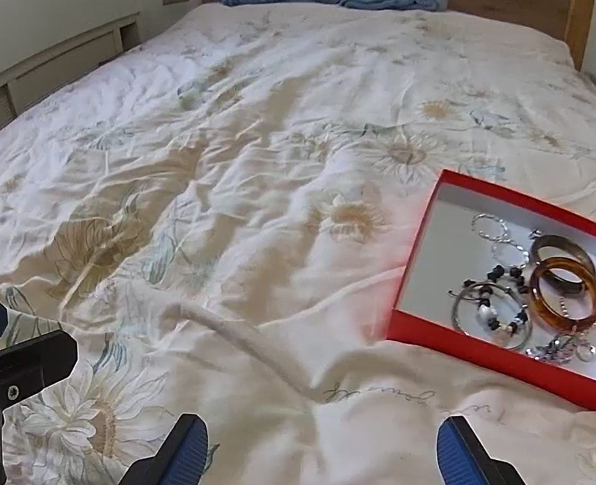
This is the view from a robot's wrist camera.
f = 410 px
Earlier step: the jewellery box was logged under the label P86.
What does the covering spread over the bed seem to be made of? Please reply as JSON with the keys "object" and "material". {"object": "bed covering", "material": "fabric"}
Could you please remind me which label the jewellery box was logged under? The jewellery box was logged under the label P86.
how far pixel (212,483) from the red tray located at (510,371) About 216 mm.
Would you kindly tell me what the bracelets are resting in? In the open red box
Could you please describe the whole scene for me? The photo looks across a bed covered with a rumpled, pale floral bedspread. An open red box holding bracelets and other jewellery sits on the right, and some folded blue fabric lies at the far end. Parts of the gripper are visible along the lower edge and at the left.
